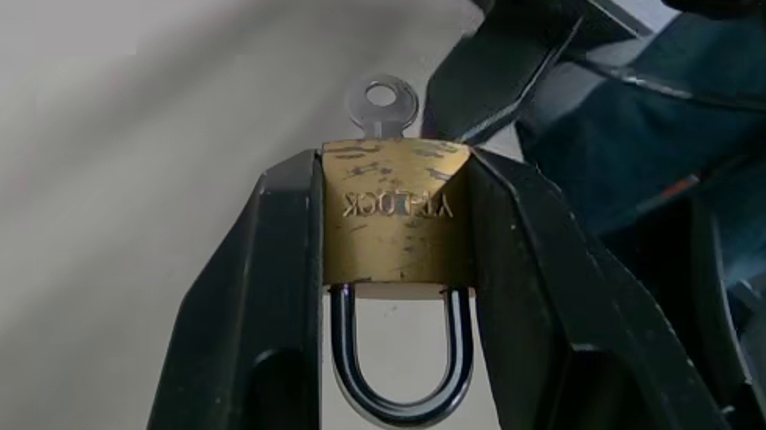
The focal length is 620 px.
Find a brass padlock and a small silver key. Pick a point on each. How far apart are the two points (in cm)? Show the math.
Brass padlock: pixel (394, 221), depth ≈ 8.9 cm
Small silver key: pixel (383, 103), depth ≈ 12.2 cm
Difference across the image ≈ 1.8 cm
Depth difference = 12.2 − 8.9 = 3.3 cm
Total distance = √(difference across the image² + depth difference²) = √(1.8² + 3.3²) = 3.8 cm
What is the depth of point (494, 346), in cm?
7.7
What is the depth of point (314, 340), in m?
0.062
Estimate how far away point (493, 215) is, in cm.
8.2
